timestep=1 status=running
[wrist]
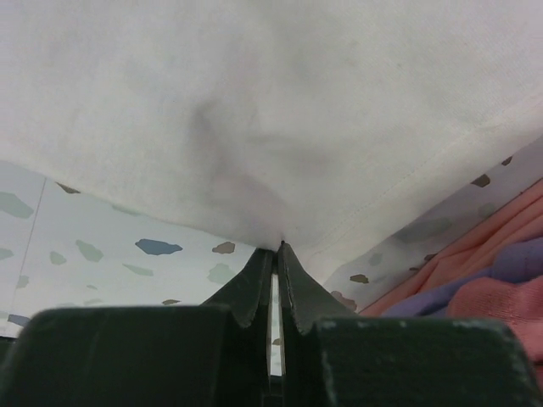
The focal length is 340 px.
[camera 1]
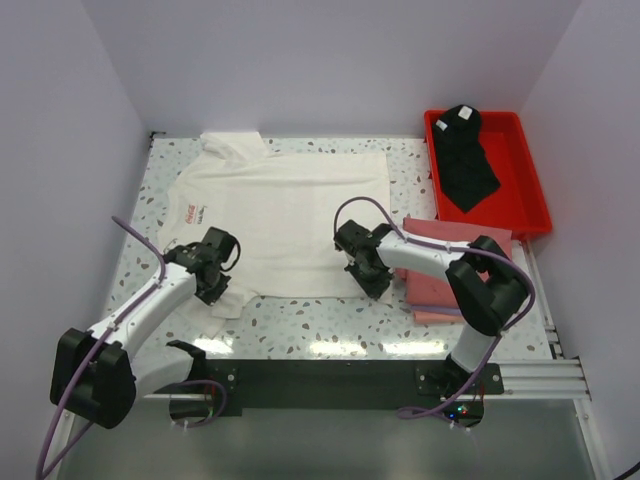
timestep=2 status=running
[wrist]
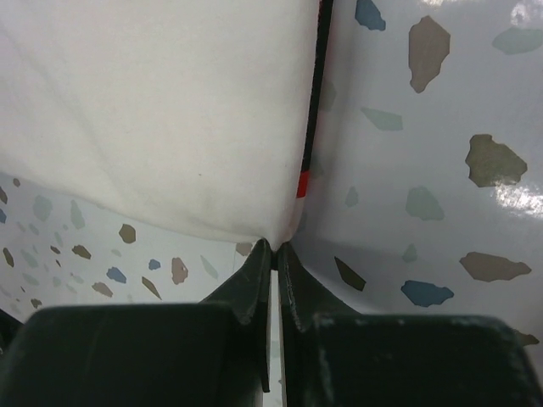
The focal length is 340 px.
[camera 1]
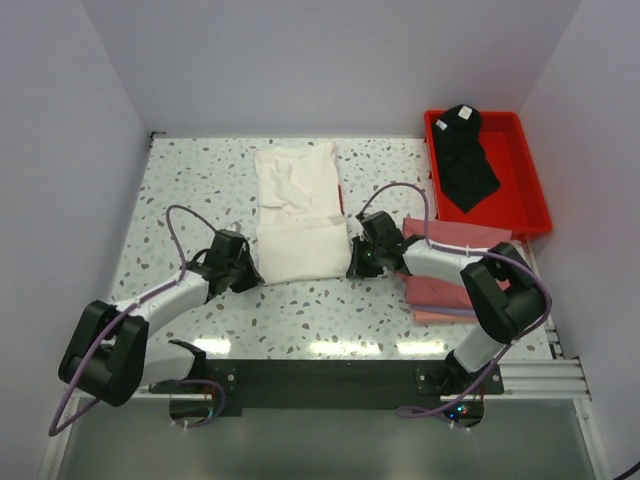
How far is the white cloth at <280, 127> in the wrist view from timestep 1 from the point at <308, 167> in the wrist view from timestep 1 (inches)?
0.8 inches
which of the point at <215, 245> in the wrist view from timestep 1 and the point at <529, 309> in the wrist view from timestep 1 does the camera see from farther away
the point at <215, 245> in the wrist view from timestep 1
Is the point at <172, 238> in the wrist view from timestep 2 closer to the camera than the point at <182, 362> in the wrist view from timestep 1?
no
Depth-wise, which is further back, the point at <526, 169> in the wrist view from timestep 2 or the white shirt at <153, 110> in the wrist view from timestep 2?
the white shirt at <153, 110> in the wrist view from timestep 2
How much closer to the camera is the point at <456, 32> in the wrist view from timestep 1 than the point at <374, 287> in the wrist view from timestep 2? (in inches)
1.9 inches
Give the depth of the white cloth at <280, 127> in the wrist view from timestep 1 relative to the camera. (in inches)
4.3 inches
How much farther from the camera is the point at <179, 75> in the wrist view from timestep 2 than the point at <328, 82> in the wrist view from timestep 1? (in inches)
1.0 inches
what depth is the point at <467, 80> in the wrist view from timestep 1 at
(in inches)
4.1 inches
